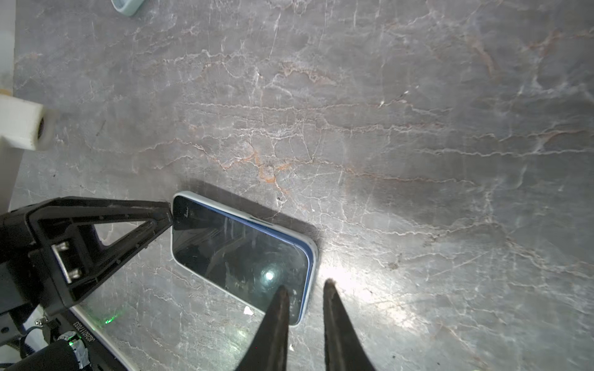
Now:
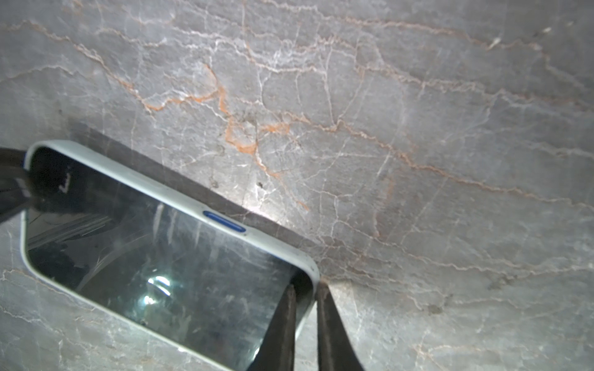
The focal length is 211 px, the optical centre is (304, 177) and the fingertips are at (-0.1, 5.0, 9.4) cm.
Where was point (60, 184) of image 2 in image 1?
[184, 213]
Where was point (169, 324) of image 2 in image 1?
[238, 288]
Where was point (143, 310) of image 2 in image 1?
[226, 280]
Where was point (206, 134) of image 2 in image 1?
[250, 176]
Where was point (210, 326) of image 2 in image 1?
[259, 288]
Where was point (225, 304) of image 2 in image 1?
[265, 271]
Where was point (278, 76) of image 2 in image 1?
[281, 141]
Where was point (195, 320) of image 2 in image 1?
[250, 284]
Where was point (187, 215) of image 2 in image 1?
[238, 222]
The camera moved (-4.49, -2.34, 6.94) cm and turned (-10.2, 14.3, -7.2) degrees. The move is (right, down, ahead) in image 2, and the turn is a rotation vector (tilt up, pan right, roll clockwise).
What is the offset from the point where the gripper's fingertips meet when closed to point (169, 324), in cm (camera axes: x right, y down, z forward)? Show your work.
Match in image 1: (238, 288)
Lens distortion: small
Without the rotation = (238, 288) rotated by (10.2, -14.3, 7.2) degrees = (169, 241)
Disparity in y = 241 - 324 = -83 px
Pixels from centre = 241 - 177 = 64 px
Depth = (focal length × move down - pixels from centre × move ahead) / disparity = (211 × (-2.34) - 64 × 6.94) / (-83) = (-493.74 - 444.16) / (-83) = -937.9 / (-83) = 11.3 cm
Right of the camera ≈ -7.3 cm
Down from the camera ≈ 7.4 cm
Offset = (right, down, depth) - fingertips = (-7.3, 7.4, 11.3) - (-0.1, 5.0, 9.4) = (-7.2, 2.4, 1.9) cm
Is that point where the fingertips would close? no
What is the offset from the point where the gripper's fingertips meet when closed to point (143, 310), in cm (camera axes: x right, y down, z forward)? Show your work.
Match in image 1: (226, 280)
Lens distortion: small
Without the rotation = (226, 280) rotated by (10.2, -14.3, 7.2) degrees = (155, 233)
Disparity in y = 233 - 310 = -77 px
Pixels from centre = 233 - 177 = 56 px
Depth = (focal length × move down - pixels from centre × move ahead) / disparity = (211 × (-2.34) - 56 × 6.94) / (-77) = (-493.74 - 388.64) / (-77) = -882.38 / (-77) = 11.5 cm
Right of the camera ≈ -8.9 cm
Down from the camera ≈ 6.8 cm
Offset = (right, down, depth) - fingertips = (-8.9, 6.8, 11.5) - (-0.1, 5.0, 9.4) = (-8.8, 1.8, 2.1) cm
Is that point where the fingertips would close? no
